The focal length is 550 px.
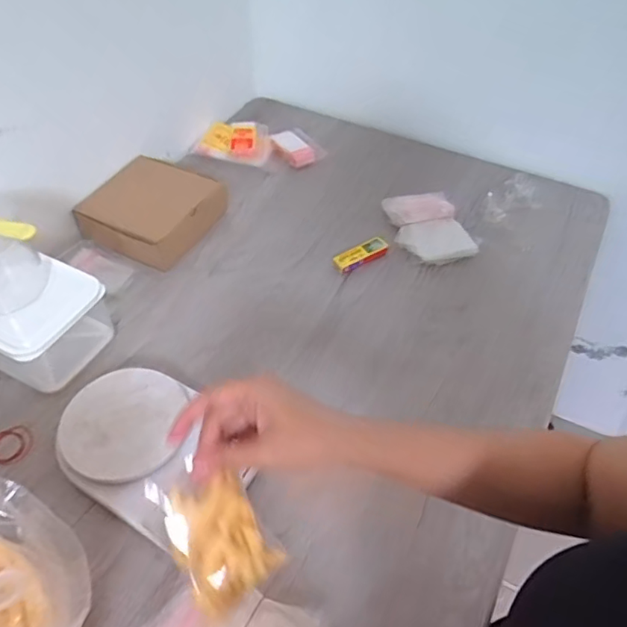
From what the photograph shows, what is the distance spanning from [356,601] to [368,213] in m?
0.559

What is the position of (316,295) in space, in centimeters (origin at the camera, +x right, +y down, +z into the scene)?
(0.5, -2.5, 74.6)

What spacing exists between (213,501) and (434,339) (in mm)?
426

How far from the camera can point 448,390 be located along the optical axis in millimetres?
677

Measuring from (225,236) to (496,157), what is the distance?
49.2cm

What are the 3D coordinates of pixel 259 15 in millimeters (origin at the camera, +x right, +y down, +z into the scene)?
(-99, -543, 1006)

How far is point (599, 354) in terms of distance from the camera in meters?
1.180

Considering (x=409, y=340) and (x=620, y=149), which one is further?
(x=620, y=149)

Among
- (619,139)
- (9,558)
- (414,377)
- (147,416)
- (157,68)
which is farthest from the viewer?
(157,68)

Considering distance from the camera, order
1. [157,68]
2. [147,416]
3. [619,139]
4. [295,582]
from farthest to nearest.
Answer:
[157,68]
[619,139]
[147,416]
[295,582]

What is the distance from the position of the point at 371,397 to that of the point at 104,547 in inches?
13.11

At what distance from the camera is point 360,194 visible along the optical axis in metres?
0.895

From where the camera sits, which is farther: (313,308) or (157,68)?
(157,68)

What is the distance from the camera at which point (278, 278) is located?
78.1cm

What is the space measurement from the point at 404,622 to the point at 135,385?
1.201 feet

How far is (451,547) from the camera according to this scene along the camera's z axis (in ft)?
1.741

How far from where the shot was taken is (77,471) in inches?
21.97

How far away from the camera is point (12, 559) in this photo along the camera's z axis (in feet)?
1.162

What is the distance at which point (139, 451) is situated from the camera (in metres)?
0.571

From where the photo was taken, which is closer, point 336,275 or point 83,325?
point 83,325

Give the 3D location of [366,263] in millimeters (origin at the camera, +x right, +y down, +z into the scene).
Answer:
(75, -70, 783)

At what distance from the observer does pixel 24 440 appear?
61.7cm

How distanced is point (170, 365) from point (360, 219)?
0.375 meters
